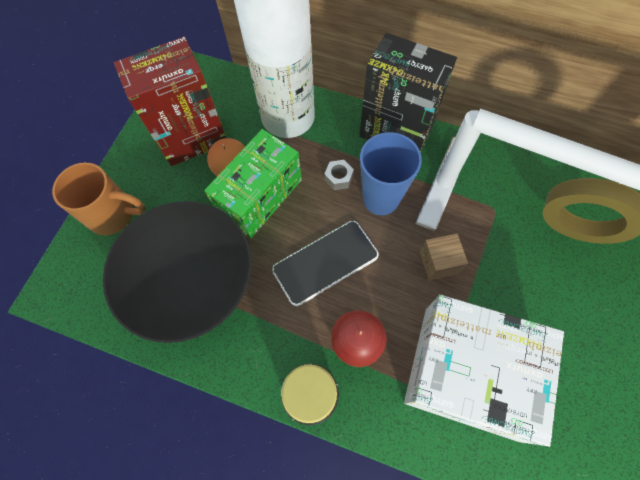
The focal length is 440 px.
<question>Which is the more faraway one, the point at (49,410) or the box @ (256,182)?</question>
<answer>the point at (49,410)</answer>
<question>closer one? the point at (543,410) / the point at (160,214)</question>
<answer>the point at (543,410)</answer>
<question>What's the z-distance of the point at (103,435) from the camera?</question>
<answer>approximately 55.9 inches</answer>
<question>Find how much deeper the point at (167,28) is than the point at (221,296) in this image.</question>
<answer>approximately 57.0 inches</answer>
